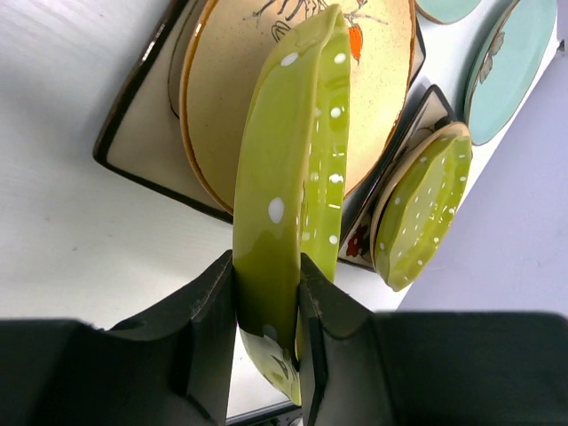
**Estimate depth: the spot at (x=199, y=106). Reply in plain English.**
The camera's distance to the spot at (x=199, y=106) comes out to 17.6 centimetres.

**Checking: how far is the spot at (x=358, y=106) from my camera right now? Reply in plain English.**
Measured from the camera, the spot at (x=358, y=106) is 26.9 centimetres away.

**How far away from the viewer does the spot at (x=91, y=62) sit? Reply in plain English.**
The camera's distance to the spot at (x=91, y=62) comes out to 16.5 centimetres.

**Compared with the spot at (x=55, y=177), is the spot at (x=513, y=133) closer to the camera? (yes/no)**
no

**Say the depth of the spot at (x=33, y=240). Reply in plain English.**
From where the picture was taken, the spot at (x=33, y=240) is about 18.4 centimetres away.

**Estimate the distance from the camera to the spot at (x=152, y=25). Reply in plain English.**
From the lens, the spot at (x=152, y=25) is about 17.5 centimetres away.

